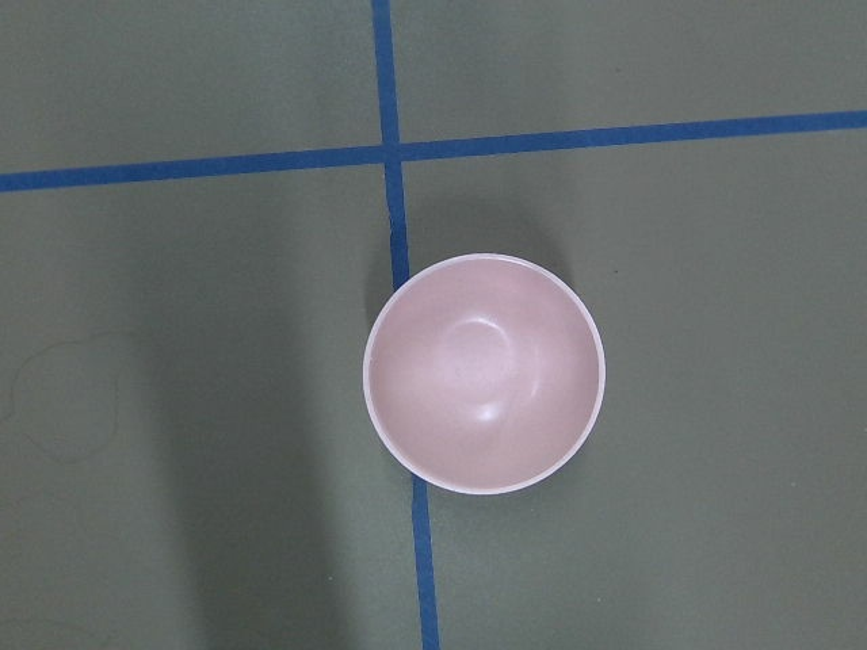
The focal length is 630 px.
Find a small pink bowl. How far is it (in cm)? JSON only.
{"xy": [485, 373], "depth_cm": 36.5}
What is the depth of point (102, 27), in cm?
35.1
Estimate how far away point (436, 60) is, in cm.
36.0
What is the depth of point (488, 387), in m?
0.365
